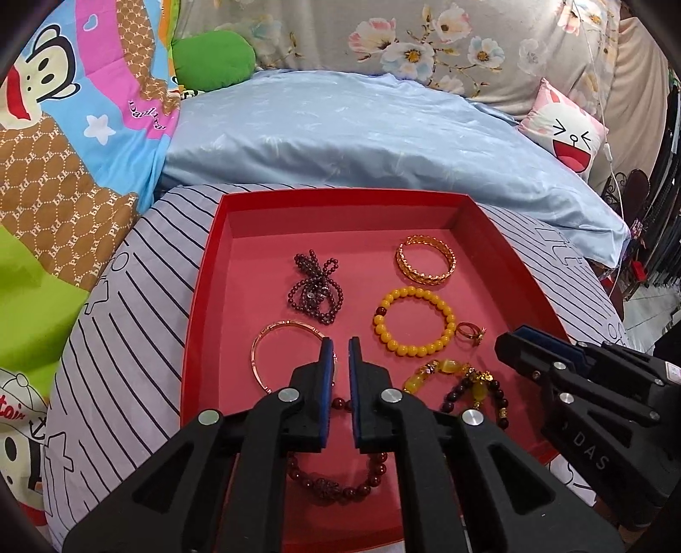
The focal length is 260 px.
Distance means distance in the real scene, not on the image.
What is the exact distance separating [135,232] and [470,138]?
623mm

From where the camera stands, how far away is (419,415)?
6.7 centimetres

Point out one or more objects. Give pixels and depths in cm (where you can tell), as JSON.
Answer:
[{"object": "small ring", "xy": [468, 333]}, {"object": "red tray", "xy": [204, 298], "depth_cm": 14.7}, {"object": "dark red bead bracelet", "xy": [336, 481]}, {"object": "striped grey pillow", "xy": [128, 306], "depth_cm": 17.0}, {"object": "yellow bead bracelet", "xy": [414, 321]}, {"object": "pink cushion", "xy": [566, 128]}]

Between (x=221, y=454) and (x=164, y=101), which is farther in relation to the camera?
(x=164, y=101)

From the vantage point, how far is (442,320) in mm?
195

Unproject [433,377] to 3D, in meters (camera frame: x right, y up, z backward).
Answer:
(0.064, -0.069, -0.163)

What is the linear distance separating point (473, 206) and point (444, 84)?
3.346 ft

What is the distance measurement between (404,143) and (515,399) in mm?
366

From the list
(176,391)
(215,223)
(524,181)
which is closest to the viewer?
(176,391)

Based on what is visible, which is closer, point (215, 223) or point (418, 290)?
point (215, 223)

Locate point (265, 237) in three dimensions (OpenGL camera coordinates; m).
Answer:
(-0.070, 0.037, -0.234)

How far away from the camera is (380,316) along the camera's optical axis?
0.614 feet

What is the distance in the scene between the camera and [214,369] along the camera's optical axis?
5.66 inches

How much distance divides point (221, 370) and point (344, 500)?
0.364ft

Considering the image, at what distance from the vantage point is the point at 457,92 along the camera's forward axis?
2.817 feet

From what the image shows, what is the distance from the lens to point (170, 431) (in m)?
0.119

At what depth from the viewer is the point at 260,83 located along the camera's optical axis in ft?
2.180

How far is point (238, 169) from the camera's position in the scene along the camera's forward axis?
32.4 cm
